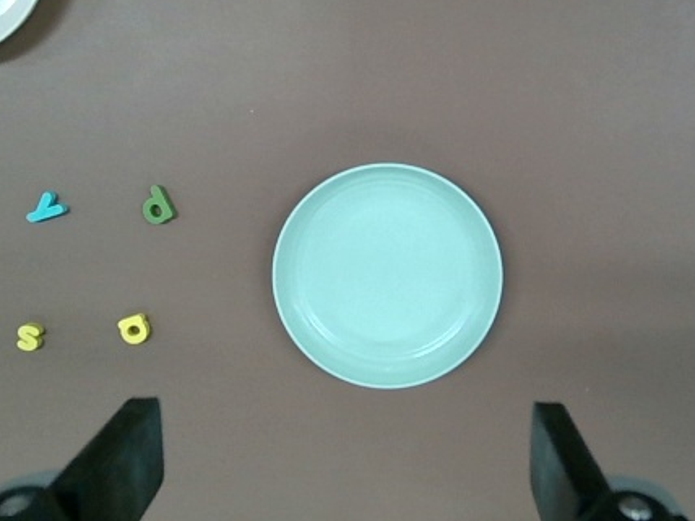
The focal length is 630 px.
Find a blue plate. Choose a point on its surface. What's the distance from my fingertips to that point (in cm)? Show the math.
Where the fingertips would meet: at (352, 416), depth ≈ 16.4 cm
Blue plate: at (387, 257), depth ≈ 56.0 cm
Forward = object depth − fingertip depth = 56.0 − 16.4 = 39.6 cm
Right of the fingertips ≈ 0.5 cm
Down from the fingertips ≈ 0.2 cm
Total distance = √(forward² + right² + down²) = √(39.6² + 0.5² + 0.2²) = 39.6 cm
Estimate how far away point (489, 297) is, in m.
0.546
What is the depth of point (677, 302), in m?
0.558
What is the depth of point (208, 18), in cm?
55.0
